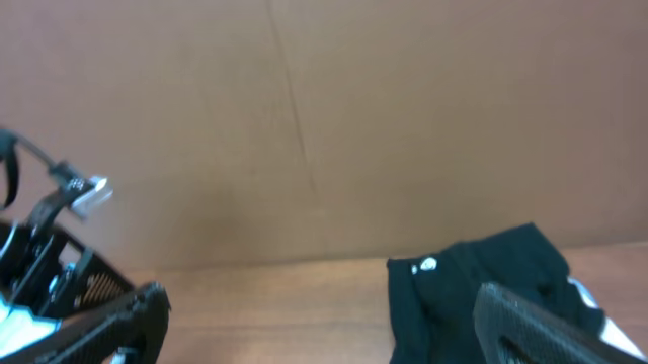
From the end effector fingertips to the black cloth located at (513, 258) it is 44.8 centimeters.
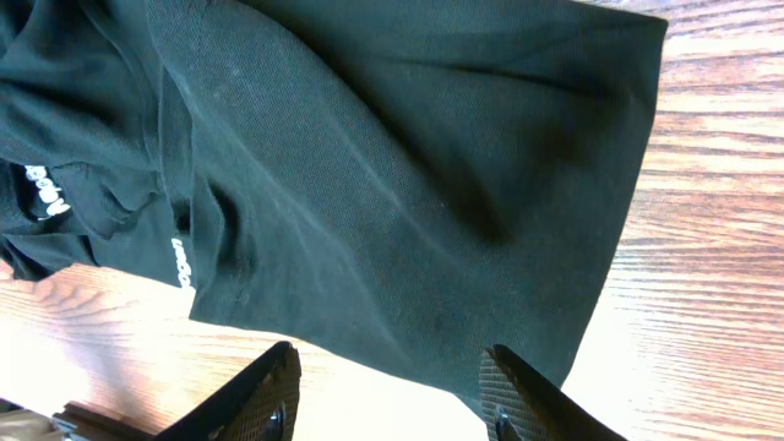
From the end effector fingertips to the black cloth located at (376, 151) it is 7.6 centimeters.
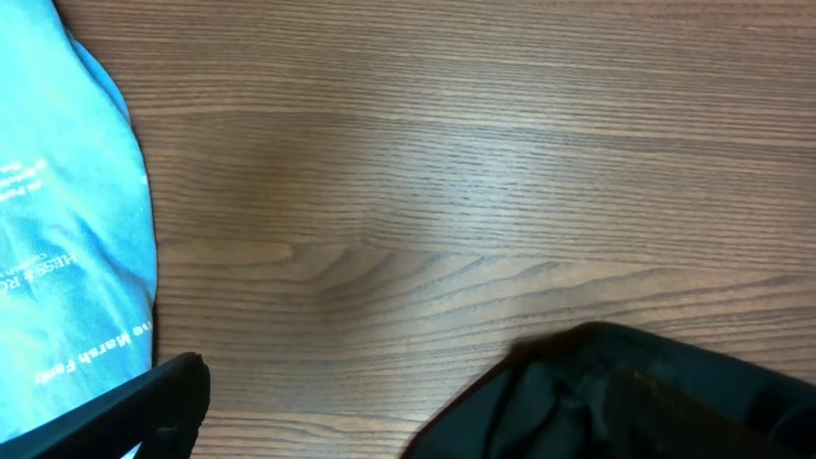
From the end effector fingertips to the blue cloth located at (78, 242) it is 27.0 centimeters.
